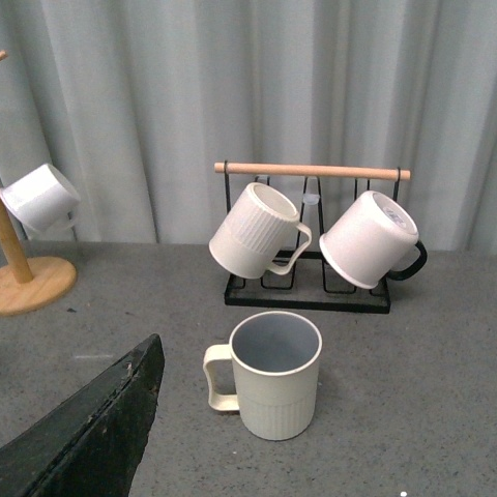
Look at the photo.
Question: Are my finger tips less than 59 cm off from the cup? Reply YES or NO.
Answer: YES

